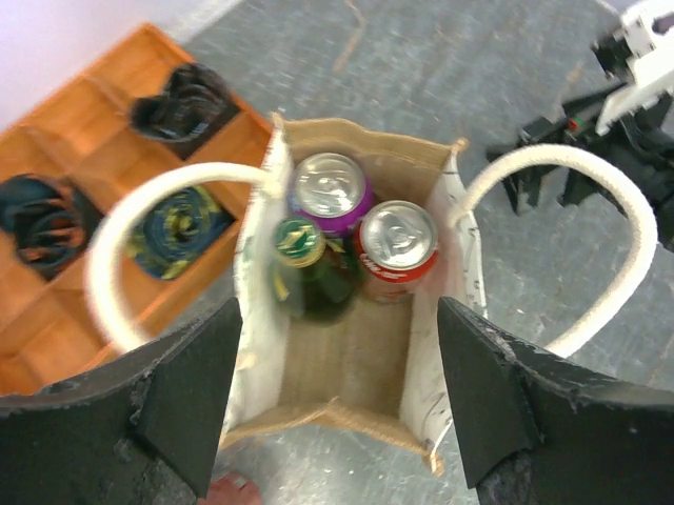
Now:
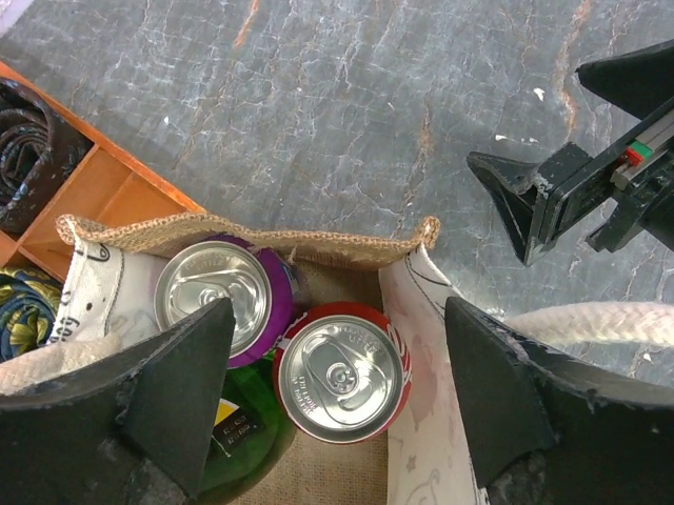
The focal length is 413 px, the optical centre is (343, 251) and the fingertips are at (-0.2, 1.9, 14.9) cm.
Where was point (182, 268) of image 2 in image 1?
[311, 168]
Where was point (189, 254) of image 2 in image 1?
[318, 160]
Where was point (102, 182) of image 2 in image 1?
[239, 138]
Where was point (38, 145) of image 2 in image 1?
[202, 110]
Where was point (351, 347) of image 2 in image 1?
[406, 218]
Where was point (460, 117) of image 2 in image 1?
[483, 131]
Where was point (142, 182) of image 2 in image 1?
[260, 145]
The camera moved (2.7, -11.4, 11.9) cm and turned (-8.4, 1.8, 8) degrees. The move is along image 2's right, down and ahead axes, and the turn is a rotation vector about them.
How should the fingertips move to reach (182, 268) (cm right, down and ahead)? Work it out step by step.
Match in image 1: (311, 168)
Lens distortion: small
Without the rotation = (311, 168) rotated by (8.4, -1.8, -8) degrees = (280, 109)
Shift in y = 109 - 268 = -159 px
Pixels from centre = 109 - 251 = -142 px
Depth = (focal length * move down - pixels from centre * move ahead) / shift = (413 * (-11.4) - (-142) * 11.9) / (-159) = (-4708.2 - (-1689.8)) / (-159) = -3018.4 / (-159) = 19.0 cm
Right of the camera = (x - centre x) * depth / focal length = (182 - 343) * 19.0 / 413 = -7.4 cm
Down from the camera = (y - centre y) * depth / focal length = (268 - 251) * 19.0 / 413 = 0.8 cm
From the fingertips = (right, down, depth) - fingertips = (-7.4, 0.8, 19.0) - (-0.2, 1.9, 14.9) = (-7.2, -1.1, 4.1) cm
Would closing now pinch that exact spot? no
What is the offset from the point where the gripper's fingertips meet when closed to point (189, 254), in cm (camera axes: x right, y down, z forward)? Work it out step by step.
Match in image 1: (318, 160)
Lens distortion: small
Without the rotation = (318, 160) rotated by (8.4, -1.8, -8) degrees = (286, 99)
Shift in y = 99 - 254 = -155 px
Pixels from centre = 99 - 251 = -152 px
Depth = (focal length * move down - pixels from centre * move ahead) / shift = (413 * (-11.4) - (-152) * 11.9) / (-155) = (-4708.2 - (-1808.8)) / (-155) = -2899.4 / (-155) = 18.7 cm
Right of the camera = (x - centre x) * depth / focal length = (189 - 343) * 18.7 / 413 = -7.0 cm
Down from the camera = (y - centre y) * depth / focal length = (254 - 251) * 18.7 / 413 = 0.1 cm
From the fingertips = (right, down, depth) - fingertips = (-7.0, 0.1, 18.7) - (-0.2, 1.9, 14.9) = (-6.8, -1.8, 3.8) cm
Would closing now pinch that exact spot? no
